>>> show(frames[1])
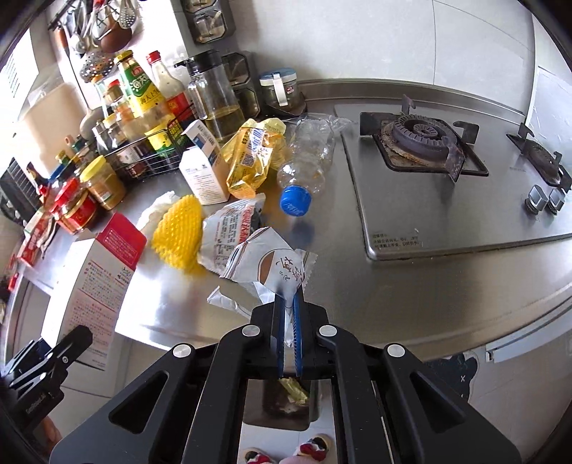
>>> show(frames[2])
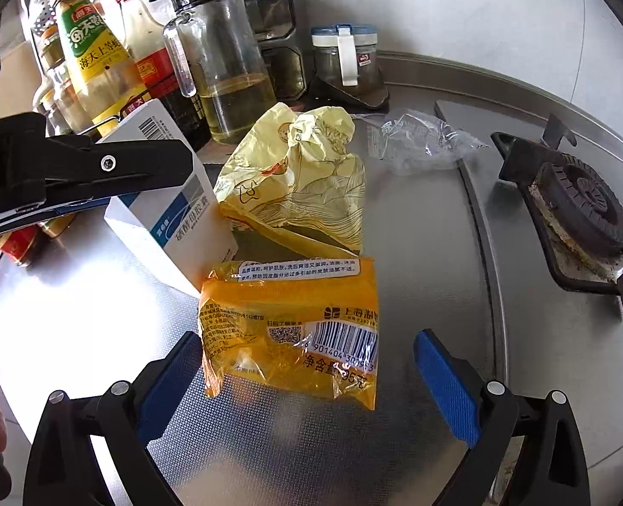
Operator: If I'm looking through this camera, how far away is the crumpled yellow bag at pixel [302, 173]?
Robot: 13.5cm
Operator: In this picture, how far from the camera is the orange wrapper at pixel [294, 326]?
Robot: 10.8cm
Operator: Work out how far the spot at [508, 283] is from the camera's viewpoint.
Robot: 12.3cm
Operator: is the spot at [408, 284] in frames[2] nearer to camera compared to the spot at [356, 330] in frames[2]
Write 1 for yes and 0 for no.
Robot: 0
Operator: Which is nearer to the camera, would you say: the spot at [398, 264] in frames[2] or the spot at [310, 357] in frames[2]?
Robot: The spot at [310, 357] in frames[2]
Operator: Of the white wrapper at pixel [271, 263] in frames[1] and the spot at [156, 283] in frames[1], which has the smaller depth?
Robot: The white wrapper at pixel [271, 263] in frames[1]
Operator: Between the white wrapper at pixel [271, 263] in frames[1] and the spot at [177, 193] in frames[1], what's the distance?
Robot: 29.2cm
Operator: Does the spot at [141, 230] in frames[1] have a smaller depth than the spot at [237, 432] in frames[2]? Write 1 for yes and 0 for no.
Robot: 0
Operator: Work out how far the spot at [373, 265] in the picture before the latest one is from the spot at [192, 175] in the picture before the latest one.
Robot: 23.5cm
